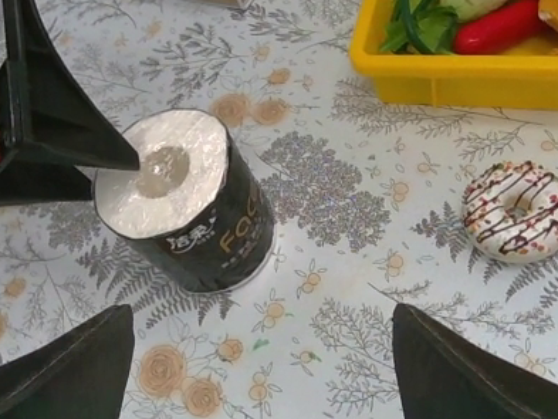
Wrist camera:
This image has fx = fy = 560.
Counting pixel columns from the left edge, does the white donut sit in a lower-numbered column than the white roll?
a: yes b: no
b
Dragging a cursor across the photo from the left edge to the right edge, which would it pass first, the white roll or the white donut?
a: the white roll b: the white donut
a
